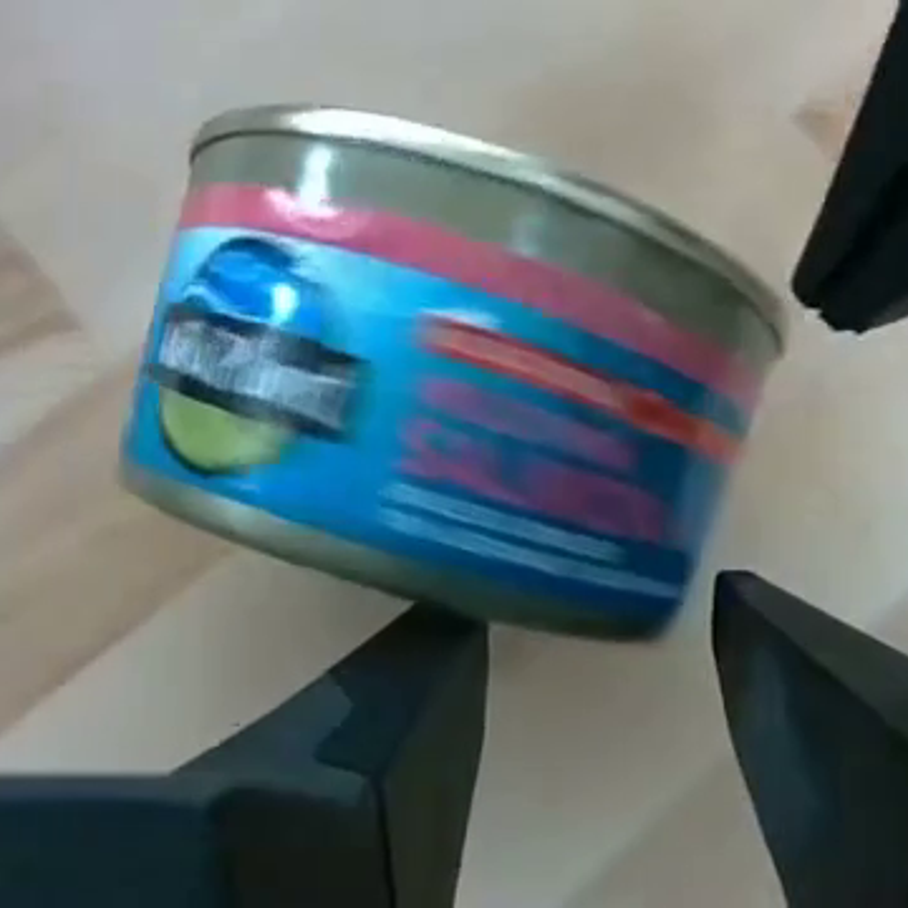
Could a parallel gripper set to 3.2 centimeters close around the silver-lidded tin? Answer yes or no. Answer: No
wondering how long the silver-lidded tin is Answer: Around 6.7 centimeters
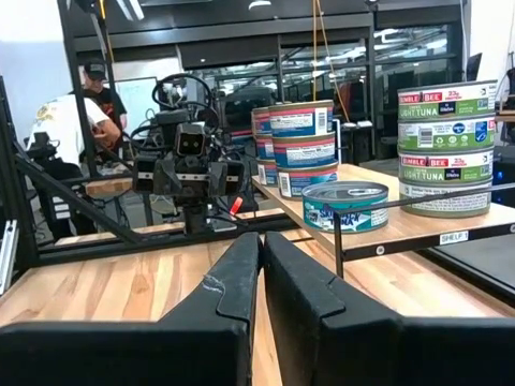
Could a parallel gripper set to 2 centimeters close around the green-banded tin at column 459, row 134? Answer yes or no. Answer: No
